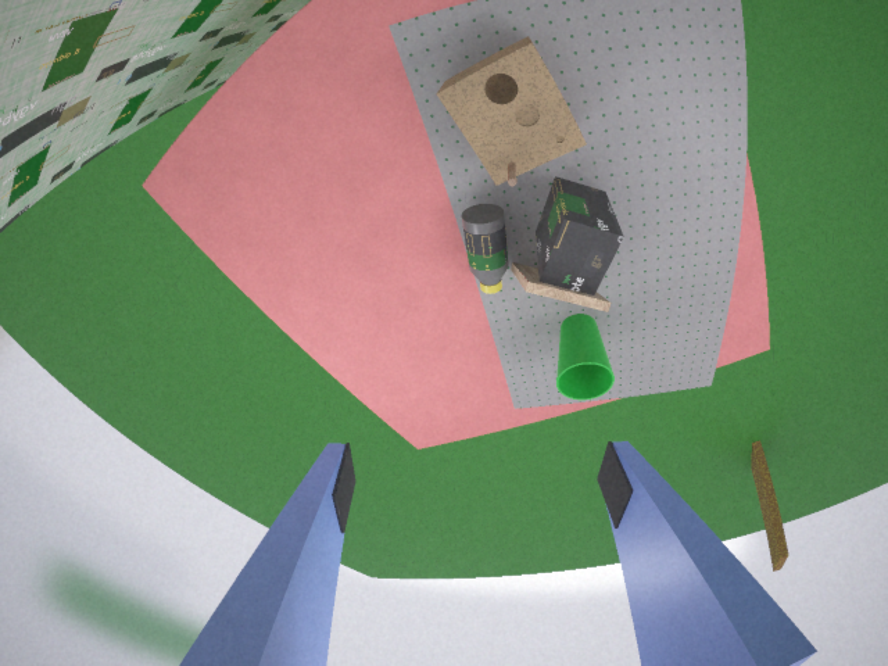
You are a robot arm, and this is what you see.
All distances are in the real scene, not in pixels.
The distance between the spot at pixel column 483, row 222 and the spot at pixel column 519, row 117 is 5.5 in.
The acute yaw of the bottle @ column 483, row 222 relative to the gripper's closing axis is 80 deg.
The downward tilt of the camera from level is 45 deg.
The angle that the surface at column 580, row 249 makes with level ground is 0 deg.
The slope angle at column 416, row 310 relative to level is 0 deg.
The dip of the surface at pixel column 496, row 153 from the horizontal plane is 0 deg.
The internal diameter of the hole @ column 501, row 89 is 1.3 in.
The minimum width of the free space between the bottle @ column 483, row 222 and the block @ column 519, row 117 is 2.2 in.
